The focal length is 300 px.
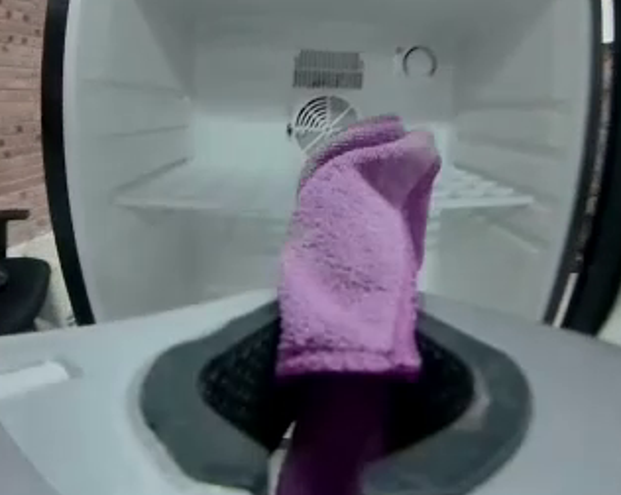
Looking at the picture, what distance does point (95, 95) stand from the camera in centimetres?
15.8

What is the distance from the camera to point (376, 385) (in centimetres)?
8.8

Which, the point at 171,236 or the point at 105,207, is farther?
the point at 171,236

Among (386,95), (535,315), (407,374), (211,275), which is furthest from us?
(211,275)

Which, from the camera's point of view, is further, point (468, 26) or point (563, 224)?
point (468, 26)

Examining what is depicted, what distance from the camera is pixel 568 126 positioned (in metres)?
0.16

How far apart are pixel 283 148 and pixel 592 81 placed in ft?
1.05

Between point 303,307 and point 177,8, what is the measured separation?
31.4 cm

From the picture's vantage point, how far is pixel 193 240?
373 millimetres

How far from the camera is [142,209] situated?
24.7 centimetres

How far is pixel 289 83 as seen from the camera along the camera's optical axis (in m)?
0.31

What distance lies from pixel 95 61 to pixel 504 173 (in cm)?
35.5

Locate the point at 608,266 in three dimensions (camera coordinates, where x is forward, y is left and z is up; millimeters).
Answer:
(150, -194, -30)

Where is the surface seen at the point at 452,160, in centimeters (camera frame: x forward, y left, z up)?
(34.3, -18.4, 10.4)

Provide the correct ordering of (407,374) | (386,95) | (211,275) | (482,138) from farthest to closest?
1. (211,275)
2. (386,95)
3. (482,138)
4. (407,374)

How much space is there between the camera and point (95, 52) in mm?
144

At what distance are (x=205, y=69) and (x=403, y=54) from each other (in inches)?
9.82

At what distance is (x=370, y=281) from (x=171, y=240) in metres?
0.28

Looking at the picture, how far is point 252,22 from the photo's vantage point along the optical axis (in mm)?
277

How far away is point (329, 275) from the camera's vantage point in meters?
0.09

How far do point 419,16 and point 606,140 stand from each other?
229mm

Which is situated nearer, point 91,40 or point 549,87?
point 91,40

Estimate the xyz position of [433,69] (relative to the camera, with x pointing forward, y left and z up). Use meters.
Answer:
(0.301, -0.155, 0.214)
